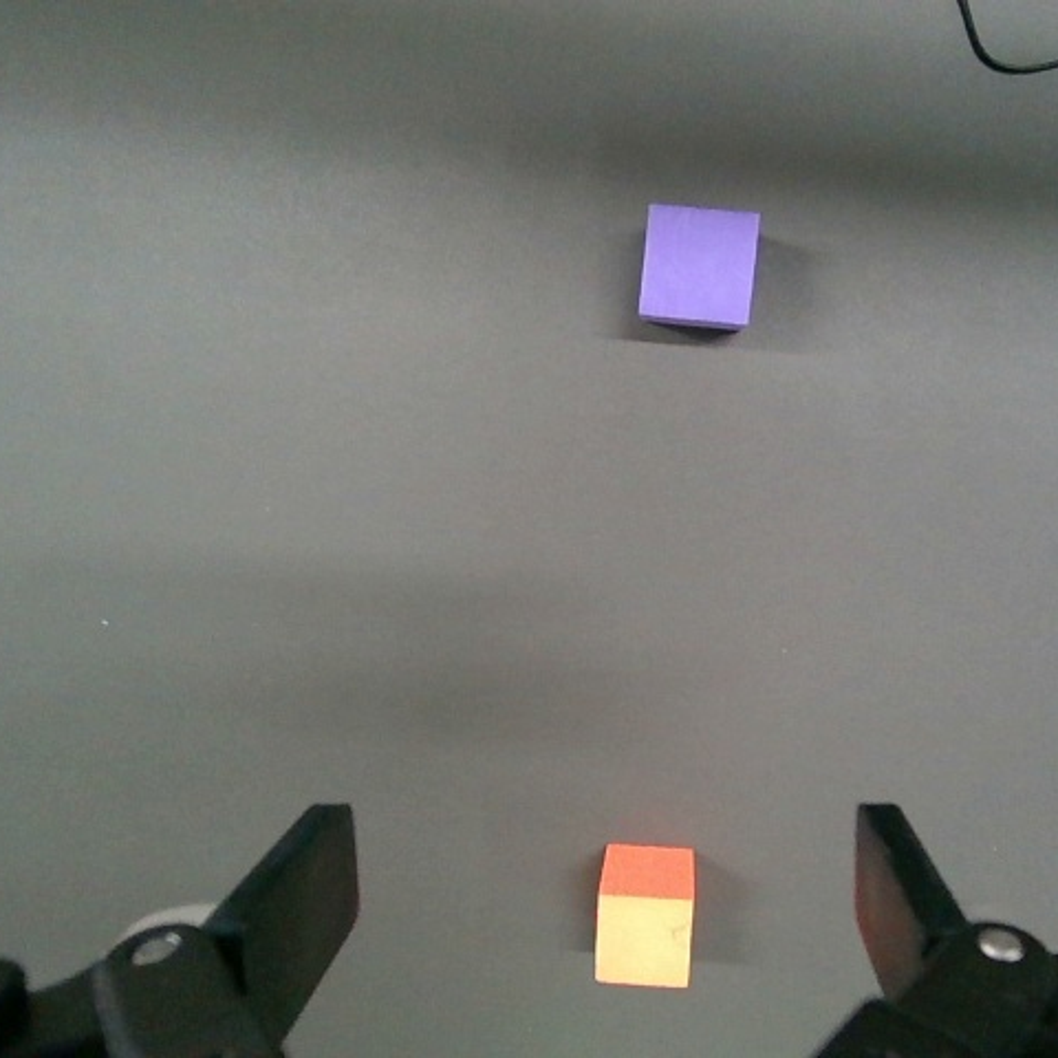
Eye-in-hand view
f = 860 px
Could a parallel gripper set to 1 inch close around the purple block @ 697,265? Nope
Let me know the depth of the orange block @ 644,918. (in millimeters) 533 millimeters
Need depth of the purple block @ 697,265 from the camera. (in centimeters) 46.7 centimeters
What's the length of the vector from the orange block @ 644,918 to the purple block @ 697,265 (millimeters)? 395 millimeters
